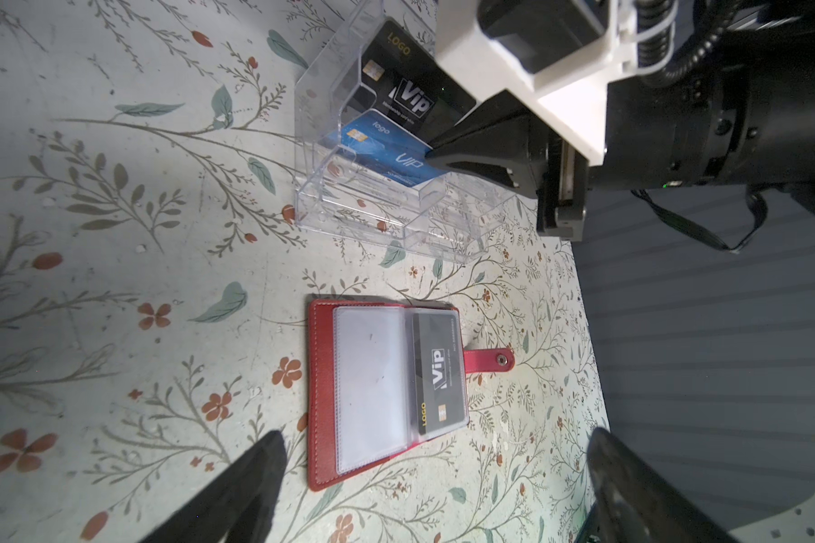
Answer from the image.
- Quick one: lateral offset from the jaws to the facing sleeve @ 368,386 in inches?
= 1.8 to the left
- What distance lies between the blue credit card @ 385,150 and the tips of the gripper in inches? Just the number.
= 7.1
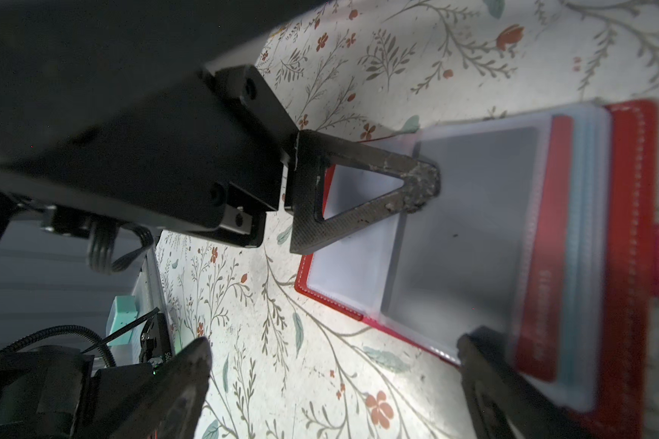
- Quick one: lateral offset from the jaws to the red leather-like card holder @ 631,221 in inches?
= 3.7 to the right
